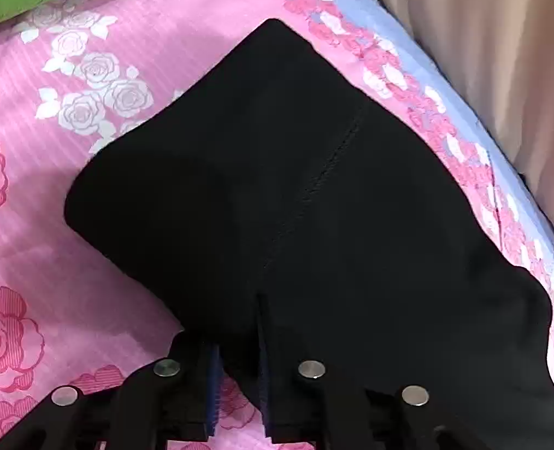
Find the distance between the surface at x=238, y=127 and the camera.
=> 5.7 inches
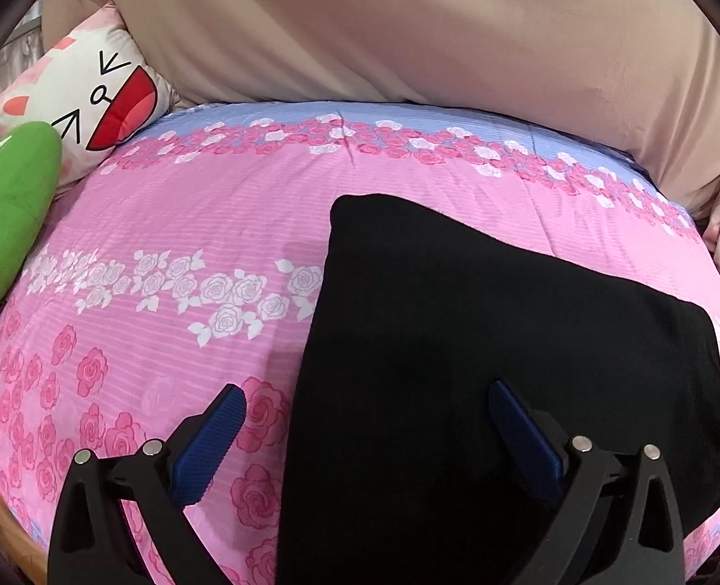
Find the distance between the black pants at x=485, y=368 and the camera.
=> 4.4 inches
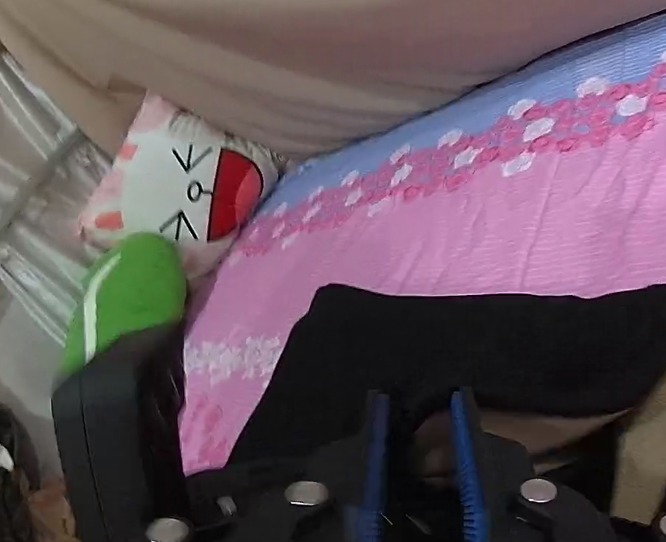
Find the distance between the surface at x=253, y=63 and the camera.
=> 25.5 inches
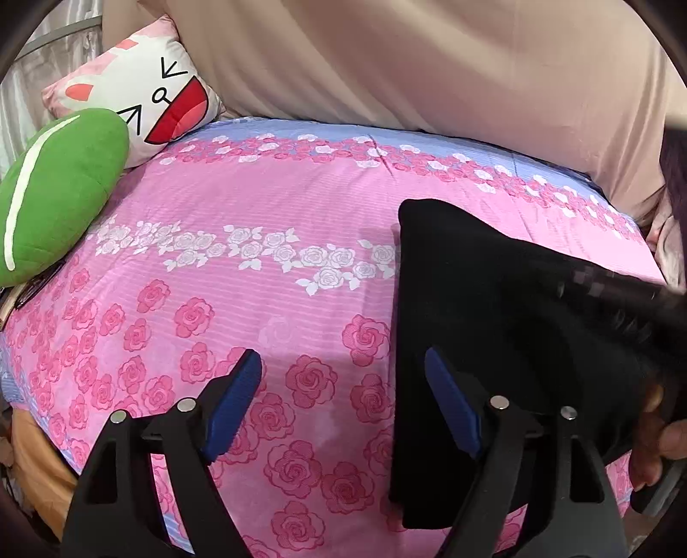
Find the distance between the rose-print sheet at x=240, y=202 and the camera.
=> 12.1 inches
